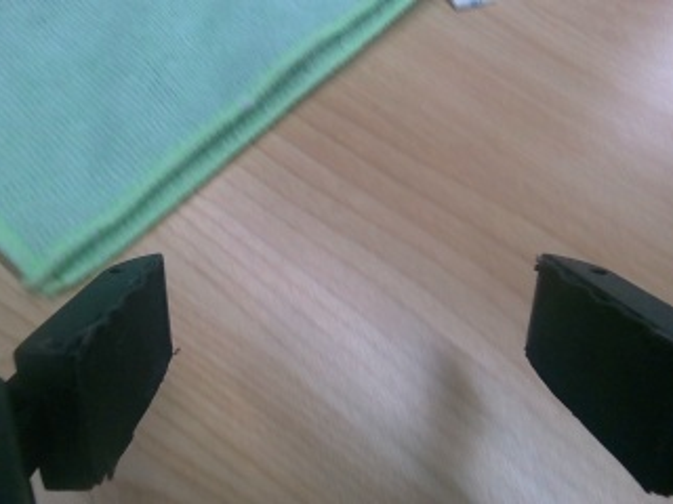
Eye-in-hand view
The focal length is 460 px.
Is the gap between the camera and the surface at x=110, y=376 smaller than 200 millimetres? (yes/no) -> yes
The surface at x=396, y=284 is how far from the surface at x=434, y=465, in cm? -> Somewhere around 4.9 centimetres.
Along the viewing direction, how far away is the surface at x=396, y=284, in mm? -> The depth is 136 millimetres.
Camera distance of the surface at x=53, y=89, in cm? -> 16.0 centimetres.
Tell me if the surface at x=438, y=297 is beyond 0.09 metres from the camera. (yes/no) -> yes
